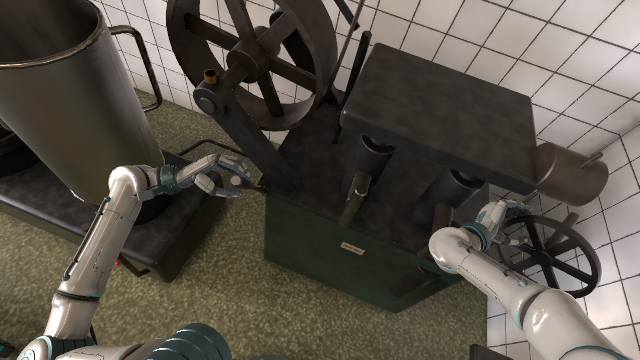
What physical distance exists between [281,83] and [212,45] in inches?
16.83

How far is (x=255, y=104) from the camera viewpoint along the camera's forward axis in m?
1.179

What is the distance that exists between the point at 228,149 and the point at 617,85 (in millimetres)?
1832

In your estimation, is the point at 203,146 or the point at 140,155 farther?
the point at 203,146

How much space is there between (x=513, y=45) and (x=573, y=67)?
24.0cm

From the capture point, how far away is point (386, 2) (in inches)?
46.81

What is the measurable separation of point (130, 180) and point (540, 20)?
54.61 inches

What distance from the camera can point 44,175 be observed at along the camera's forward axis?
4.497 ft

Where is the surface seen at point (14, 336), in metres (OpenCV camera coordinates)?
(-1.298, 0.665, 1.263)

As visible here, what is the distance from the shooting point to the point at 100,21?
0.771 metres

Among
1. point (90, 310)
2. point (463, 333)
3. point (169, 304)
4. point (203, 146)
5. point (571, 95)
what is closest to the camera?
point (90, 310)

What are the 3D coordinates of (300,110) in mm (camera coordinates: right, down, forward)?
(-71, -254, 1087)

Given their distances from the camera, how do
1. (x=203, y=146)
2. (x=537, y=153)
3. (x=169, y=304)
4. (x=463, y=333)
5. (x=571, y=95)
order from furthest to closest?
(x=203, y=146) → (x=463, y=333) → (x=169, y=304) → (x=571, y=95) → (x=537, y=153)

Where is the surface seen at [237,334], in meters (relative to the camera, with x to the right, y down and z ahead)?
(-0.390, 0.730, 1.404)

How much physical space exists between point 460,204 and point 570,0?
2.655 ft

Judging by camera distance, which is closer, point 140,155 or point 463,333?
point 140,155

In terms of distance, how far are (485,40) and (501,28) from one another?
0.064 metres

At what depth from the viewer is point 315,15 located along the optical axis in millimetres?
802

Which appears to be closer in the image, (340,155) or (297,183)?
(297,183)

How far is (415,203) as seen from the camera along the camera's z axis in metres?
1.012

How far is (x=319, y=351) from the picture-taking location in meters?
1.421

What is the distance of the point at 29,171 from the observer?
53.92 inches

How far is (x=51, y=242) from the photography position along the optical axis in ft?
4.900
